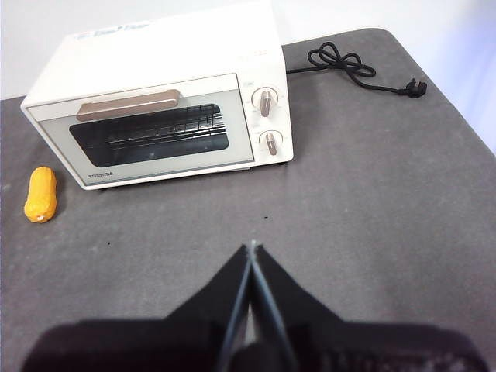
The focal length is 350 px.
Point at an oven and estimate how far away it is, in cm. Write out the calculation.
Pixel: (155, 38)
Opposite edges: (33, 125), (286, 79)
Size in the image = √((286 - 33)² + (125 - 79)²) = 257 px
Real size ≈ 35.7 cm
Depth = focal length × real size / size in the image = 350 × 35.7 / 257 = 48.6 cm
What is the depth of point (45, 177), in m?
0.62
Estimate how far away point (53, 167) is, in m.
0.68
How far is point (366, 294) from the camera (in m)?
0.43
